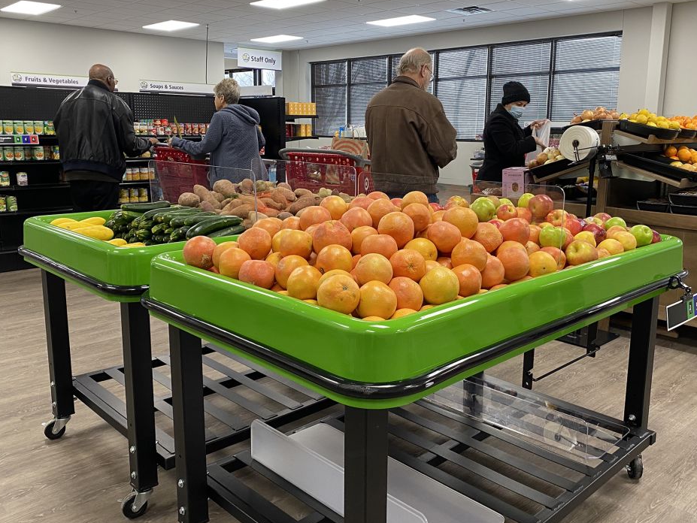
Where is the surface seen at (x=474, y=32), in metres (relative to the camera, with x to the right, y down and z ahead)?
(2.66, -4.83, 13.18)

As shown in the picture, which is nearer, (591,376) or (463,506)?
(463,506)

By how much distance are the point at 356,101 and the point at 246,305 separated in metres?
15.2

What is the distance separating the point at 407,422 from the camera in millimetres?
2743

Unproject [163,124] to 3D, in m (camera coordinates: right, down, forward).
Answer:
(-2.11, -1.57, 7.25)

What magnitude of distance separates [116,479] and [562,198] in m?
1.91

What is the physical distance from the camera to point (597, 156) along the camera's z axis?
388 centimetres

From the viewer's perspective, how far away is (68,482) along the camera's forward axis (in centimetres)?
236

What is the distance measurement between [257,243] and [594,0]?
10.2 meters

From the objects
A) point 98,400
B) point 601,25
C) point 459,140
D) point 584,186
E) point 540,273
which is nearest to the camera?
point 540,273

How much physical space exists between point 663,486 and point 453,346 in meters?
1.47

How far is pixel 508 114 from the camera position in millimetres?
4633

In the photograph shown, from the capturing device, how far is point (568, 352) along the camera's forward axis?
3720 mm

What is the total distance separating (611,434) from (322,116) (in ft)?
51.1

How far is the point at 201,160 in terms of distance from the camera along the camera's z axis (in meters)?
5.72

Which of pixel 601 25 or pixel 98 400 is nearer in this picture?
pixel 98 400

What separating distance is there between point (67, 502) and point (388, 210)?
1.52 m

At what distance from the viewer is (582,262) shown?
1.92m

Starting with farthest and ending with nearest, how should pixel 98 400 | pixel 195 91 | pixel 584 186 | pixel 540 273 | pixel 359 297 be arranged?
pixel 195 91
pixel 584 186
pixel 98 400
pixel 540 273
pixel 359 297

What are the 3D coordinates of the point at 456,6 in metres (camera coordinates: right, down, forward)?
(1.85, -4.36, 10.69)

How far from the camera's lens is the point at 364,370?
1265mm

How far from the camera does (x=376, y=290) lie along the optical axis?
4.63 ft

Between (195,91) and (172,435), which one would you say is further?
(195,91)
